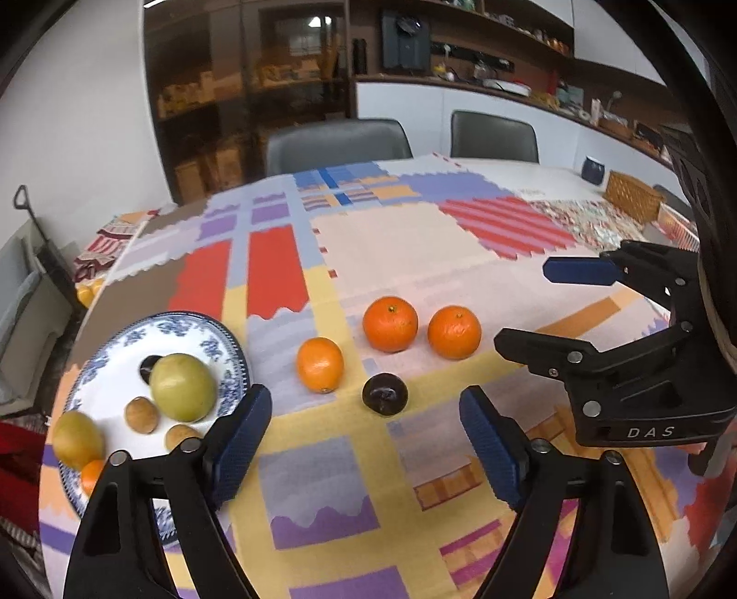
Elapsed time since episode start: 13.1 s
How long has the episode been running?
13.1 s
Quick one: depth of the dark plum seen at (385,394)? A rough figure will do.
It's about 6 inches away.
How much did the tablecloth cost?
Can't tell from the photo.
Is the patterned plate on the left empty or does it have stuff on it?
It has several fruits and nut-like items on it.
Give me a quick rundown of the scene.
A table with a colourful patchwork-print cloth holds some loose fruit and a patterned plate with more items on it. Black gripper parts come in from the bottom and right edges. Behind the table there are chairs, a glass-fronted cabinet and a counter.
